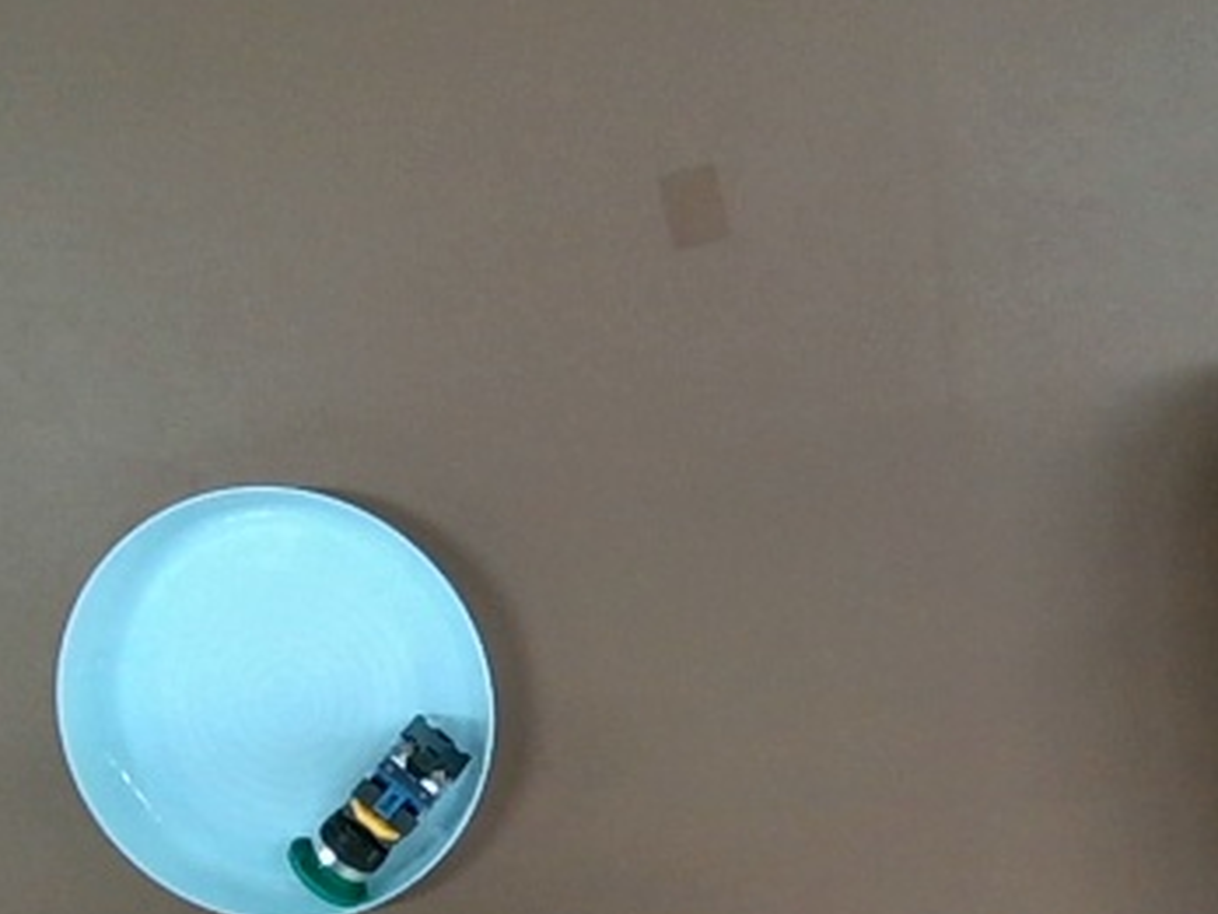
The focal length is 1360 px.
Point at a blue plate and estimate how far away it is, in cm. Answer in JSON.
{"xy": [253, 646], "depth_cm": 57.5}
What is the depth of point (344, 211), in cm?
54.9
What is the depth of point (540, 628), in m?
0.570
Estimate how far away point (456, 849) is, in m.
0.585
